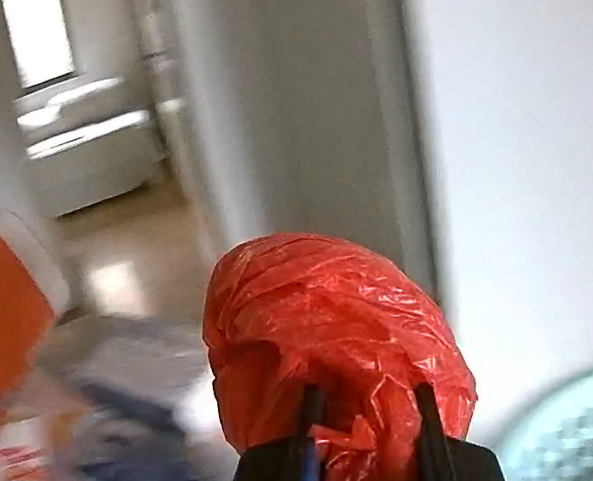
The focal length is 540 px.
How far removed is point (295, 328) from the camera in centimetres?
11.8

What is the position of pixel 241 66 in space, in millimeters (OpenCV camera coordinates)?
(-119, -358, 1067)

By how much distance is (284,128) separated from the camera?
1.136m

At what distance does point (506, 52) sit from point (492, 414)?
543 millimetres

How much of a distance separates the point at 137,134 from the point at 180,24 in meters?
2.876

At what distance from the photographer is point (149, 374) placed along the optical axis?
0.359 metres

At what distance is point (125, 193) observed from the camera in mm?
3839

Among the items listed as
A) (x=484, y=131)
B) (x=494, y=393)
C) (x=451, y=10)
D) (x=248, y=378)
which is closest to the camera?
(x=248, y=378)

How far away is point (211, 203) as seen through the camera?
1.174m

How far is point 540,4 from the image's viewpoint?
55.7cm

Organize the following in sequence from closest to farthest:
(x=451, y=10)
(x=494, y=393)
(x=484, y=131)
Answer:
(x=451, y=10) < (x=484, y=131) < (x=494, y=393)

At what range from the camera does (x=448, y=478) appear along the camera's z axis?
83mm

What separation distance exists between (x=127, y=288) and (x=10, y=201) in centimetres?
70.4

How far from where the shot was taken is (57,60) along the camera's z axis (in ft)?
14.963

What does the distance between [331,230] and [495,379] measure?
17.87 inches

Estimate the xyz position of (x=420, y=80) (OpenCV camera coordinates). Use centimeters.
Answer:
(12.8, -17.2, 54.9)

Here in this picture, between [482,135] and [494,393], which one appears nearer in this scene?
[482,135]

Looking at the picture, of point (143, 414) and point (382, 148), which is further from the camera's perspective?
point (382, 148)

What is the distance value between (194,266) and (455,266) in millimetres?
2030

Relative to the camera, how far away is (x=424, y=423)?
9.6cm

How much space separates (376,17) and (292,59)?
1.394 feet

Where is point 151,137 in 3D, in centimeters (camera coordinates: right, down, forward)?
(-105.7, -74.1, 375.2)

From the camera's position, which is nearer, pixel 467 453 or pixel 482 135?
pixel 467 453
